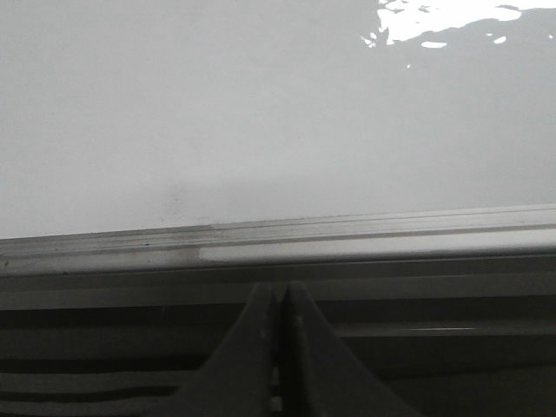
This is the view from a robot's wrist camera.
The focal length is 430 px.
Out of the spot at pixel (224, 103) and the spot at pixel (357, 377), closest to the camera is the spot at pixel (357, 377).
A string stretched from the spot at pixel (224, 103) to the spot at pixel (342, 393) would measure 0.180 meters.
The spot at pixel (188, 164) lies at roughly 0.226 meters from the camera.
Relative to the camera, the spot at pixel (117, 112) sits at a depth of 0.239 meters.
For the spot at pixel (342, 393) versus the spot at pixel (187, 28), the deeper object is the spot at pixel (187, 28).
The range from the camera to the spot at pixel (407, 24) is 0.207 meters.
